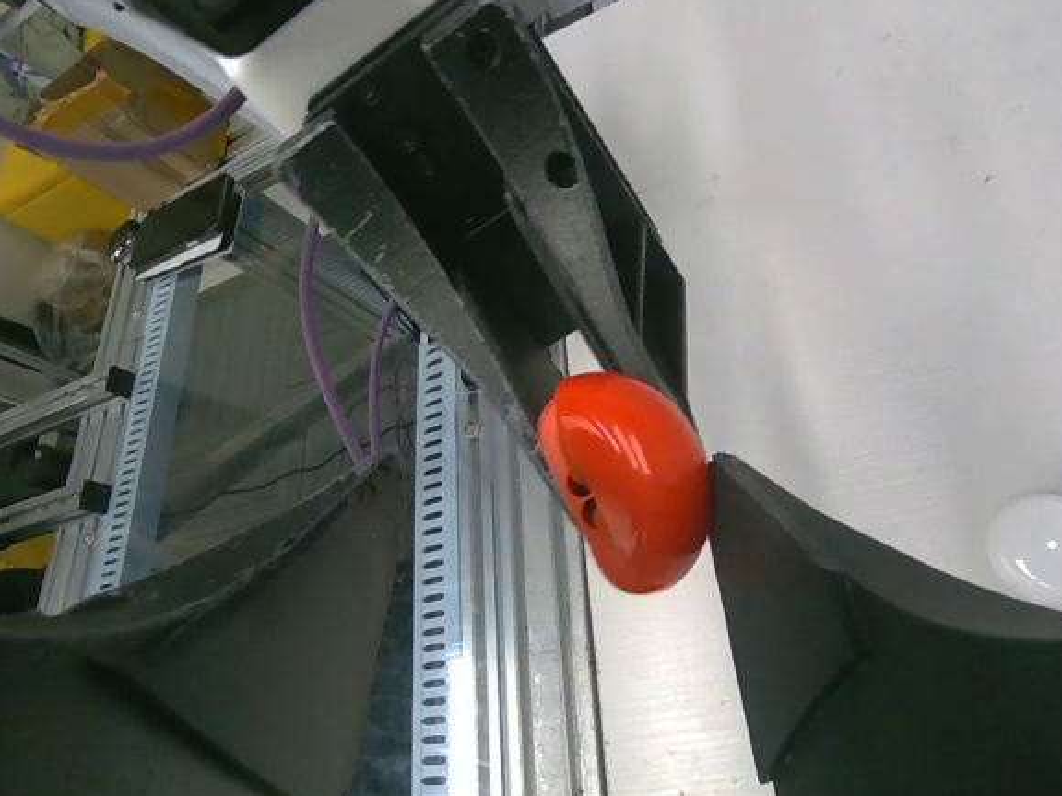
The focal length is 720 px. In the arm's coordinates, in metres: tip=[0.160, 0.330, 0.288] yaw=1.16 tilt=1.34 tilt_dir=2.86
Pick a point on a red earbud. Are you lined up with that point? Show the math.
Red earbud: pixel (625, 457)
Going straight down, the gripper lands at: (570, 475)
Offset right in the picture ≈ 0.017 m
Offset up in the picture ≈ 0.000 m
Picture right, in the arm's axes = (cos(yaw), sin(yaw)) = (cos(1.16), sin(1.16)) = (0.399, 0.917)
Picture up, in the arm's axes = (-sin(yaw), cos(yaw)) = (-0.917, 0.399)
Move = offset right × picture right + offset up × picture up = 0.017 × (0.399, 0.917) + 0.000 × (-0.917, 0.399) = (0.007, 0.016) m
Target = tip + move = (0.160, 0.330) + (0.007, 0.016) = (0.167, 0.346) m
Length of the move = √(0.007² + 0.016²) = 0.017 m
Lined up (within 0.02 m)? 0.017 < 0.02, so yes
